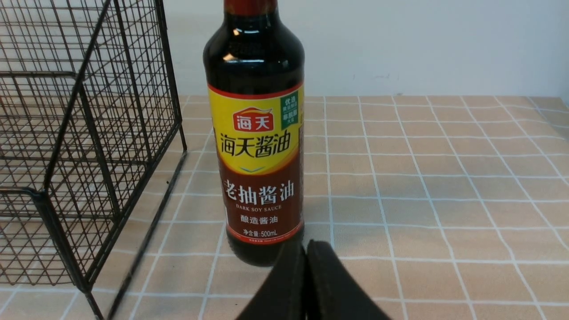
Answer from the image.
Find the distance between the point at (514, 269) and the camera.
Looks like 33.6 centimetres.
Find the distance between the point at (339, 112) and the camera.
Looks like 56.8 centimetres.
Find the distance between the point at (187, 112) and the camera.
Looks like 56.7 centimetres.
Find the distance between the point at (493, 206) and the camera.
Looks like 40.4 centimetres.
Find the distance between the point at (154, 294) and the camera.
Looks like 31.6 centimetres.
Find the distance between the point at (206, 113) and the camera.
Looks like 56.5 centimetres.
